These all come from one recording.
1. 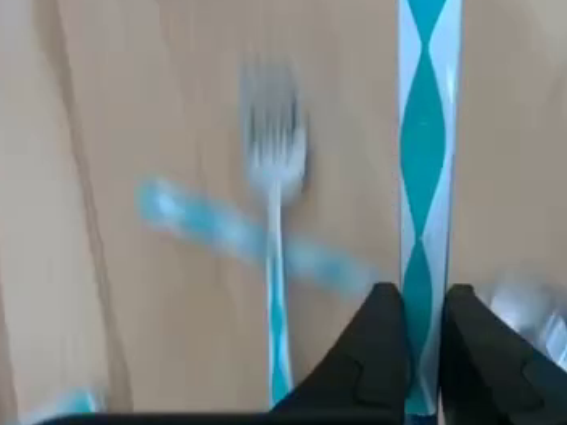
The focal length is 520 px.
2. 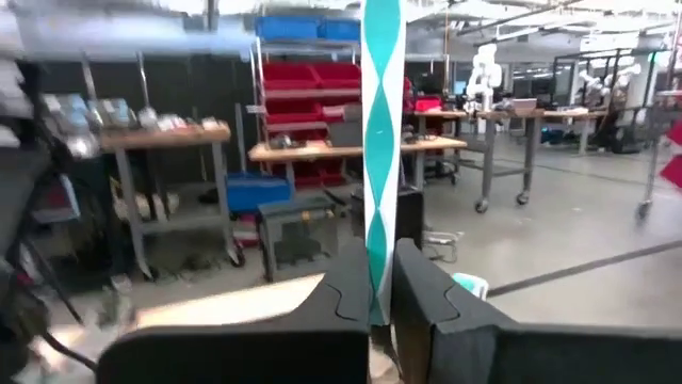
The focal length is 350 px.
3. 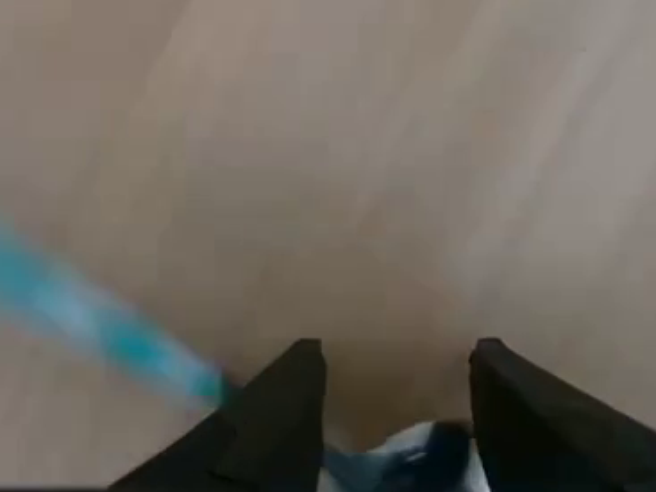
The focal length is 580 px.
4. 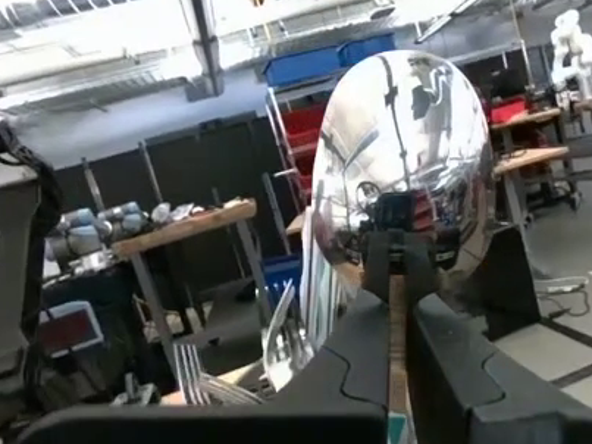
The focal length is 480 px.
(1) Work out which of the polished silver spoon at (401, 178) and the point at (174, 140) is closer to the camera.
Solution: the polished silver spoon at (401, 178)
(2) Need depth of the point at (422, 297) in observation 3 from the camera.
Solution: 10.4 centimetres
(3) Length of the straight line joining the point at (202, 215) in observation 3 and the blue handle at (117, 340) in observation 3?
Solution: 2.6 centimetres
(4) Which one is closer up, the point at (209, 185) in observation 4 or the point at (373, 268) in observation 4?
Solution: the point at (373, 268) in observation 4
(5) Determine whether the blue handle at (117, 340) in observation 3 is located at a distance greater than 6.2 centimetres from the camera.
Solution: yep
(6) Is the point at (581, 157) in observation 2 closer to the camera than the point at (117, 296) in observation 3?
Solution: nope
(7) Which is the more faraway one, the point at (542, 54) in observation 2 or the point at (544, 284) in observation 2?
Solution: the point at (542, 54) in observation 2
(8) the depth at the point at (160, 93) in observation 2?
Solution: 367.9 centimetres
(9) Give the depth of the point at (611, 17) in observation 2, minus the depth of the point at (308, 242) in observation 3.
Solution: 506.5 centimetres
